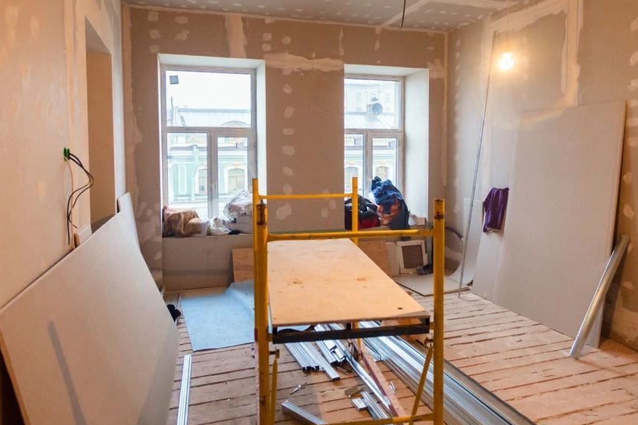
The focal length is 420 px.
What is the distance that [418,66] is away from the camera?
4.59 m

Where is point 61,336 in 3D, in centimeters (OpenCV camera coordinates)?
(-87, 41, 148)

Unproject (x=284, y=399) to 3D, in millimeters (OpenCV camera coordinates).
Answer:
(-188, 1027, 2466)

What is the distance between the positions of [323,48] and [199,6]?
127 centimetres

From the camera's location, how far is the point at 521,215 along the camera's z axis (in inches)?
141

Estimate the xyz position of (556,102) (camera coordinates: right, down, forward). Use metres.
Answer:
(1.91, -0.89, 3.33)

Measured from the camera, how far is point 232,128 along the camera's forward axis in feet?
14.8

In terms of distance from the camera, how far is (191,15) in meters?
3.85

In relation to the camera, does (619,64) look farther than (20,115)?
Yes

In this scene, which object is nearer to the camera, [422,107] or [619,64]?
[619,64]

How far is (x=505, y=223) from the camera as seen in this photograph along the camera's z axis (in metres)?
3.77

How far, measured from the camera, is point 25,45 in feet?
4.37

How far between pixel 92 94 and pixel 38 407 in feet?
7.89

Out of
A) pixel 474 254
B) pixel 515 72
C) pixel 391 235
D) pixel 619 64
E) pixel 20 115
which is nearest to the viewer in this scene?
pixel 20 115

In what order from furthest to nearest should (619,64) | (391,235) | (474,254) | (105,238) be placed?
(474,254) → (619,64) → (105,238) → (391,235)

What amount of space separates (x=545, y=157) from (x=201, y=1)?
3189mm

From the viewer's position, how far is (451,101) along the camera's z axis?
15.3ft

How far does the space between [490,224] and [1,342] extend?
3701 millimetres

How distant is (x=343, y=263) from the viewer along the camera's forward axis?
210cm

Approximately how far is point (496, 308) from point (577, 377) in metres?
1.09

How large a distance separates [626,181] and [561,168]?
1.43ft

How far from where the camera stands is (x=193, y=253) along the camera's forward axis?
4.20 m

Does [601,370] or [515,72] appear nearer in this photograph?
[601,370]
